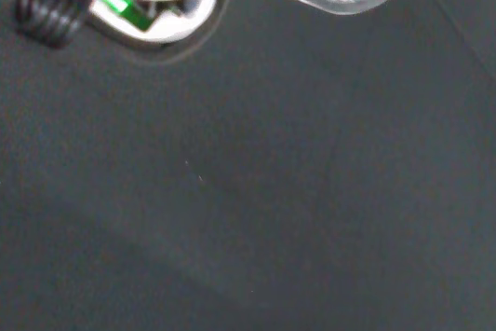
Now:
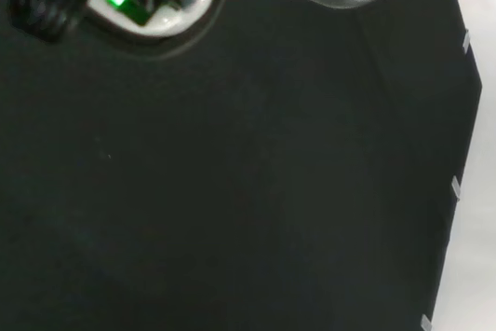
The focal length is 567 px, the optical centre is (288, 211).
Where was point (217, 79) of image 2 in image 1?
[295, 85]
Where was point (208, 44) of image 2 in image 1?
[280, 51]
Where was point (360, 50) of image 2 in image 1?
[443, 29]
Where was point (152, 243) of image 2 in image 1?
[257, 258]
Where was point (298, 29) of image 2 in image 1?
[371, 20]
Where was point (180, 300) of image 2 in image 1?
[296, 313]
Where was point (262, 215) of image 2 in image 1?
[368, 215]
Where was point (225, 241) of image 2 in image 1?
[333, 247]
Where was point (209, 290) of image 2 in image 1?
[325, 299]
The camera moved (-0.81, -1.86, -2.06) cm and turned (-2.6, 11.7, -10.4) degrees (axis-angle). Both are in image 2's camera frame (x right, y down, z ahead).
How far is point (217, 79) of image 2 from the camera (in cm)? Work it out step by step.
In image 1: (295, 85)
Lens distortion: small
With the camera's turn undone = (295, 85) rotated by (2.6, -11.7, 10.4) degrees = (204, 48)
Shift in y = 48 - 79 = -31 px
Pixels from centre = 48 - 211 = -163 px
Depth = (focal length * move down - pixels from centre * move ahead) / shift = (567 * (-1.86) - (-163) * (-2.06)) / (-31) = (-1054.62 - 335.78) / (-31) = -1390.4 / (-31) = 44.9 cm
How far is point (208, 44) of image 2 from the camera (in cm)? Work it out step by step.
In image 1: (280, 51)
Lens distortion: small
With the camera's turn undone = (280, 51) rotated by (2.6, -11.7, 10.4) degrees = (195, 10)
Shift in y = 10 - 44 = -34 px
Pixels from centre = 10 - 211 = -201 px
Depth = (focal length * move down - pixels from centre * move ahead) / shift = (567 * (-1.86) - (-201) * (-2.06)) / (-34) = (-1054.62 - 414.06) / (-34) = -1468.68 / (-34) = 43.2 cm
